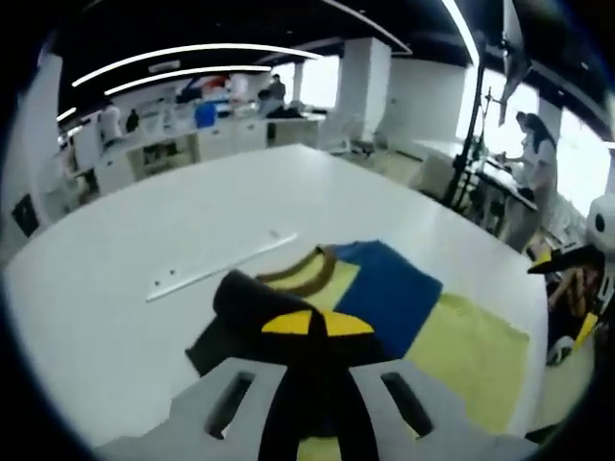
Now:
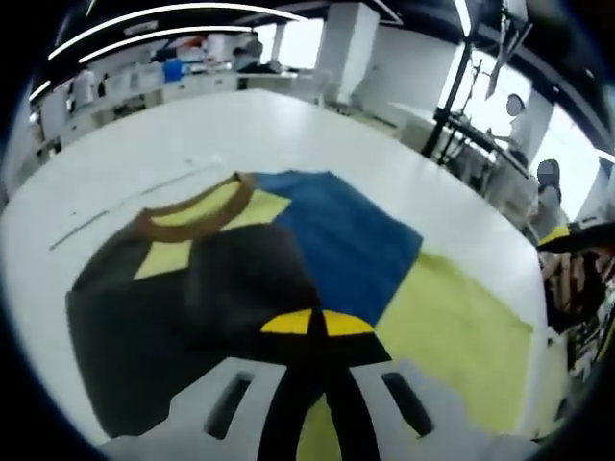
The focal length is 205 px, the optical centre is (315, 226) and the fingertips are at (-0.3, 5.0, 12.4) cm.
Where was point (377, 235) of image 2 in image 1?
[413, 287]
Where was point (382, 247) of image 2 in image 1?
[414, 294]
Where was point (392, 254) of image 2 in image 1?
[421, 298]
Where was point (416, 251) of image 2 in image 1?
[438, 295]
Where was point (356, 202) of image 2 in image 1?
[398, 262]
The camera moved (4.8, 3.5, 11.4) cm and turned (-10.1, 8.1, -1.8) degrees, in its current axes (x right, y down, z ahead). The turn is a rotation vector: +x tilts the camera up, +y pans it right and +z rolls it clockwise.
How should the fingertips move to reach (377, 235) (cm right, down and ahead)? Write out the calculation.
Same point in image 1: (413, 287)
Lens distortion: too large to triangulate
Estimated depth ≈ 18.6 cm
Right of the camera ≈ 5.8 cm
Down from the camera ≈ 0.9 cm
Offset = (right, down, depth) - fingertips = (5.8, 0.9, 18.6) - (-0.3, 5.0, 12.4) = (6.1, -4.1, 6.2) cm
If I closed now, would that point be between the fingertips? no
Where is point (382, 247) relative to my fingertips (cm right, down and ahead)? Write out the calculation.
Same point in image 1: (414, 294)
Lens distortion: too large to triangulate
Estimated depth ≈ 17.7 cm
Right of the camera ≈ 6.1 cm
Down from the camera ≈ 1.9 cm
Offset = (right, down, depth) - fingertips = (6.1, 1.9, 17.7) - (-0.3, 5.0, 12.4) = (6.4, -3.1, 5.3) cm
If I closed now, would that point be between the fingertips? no
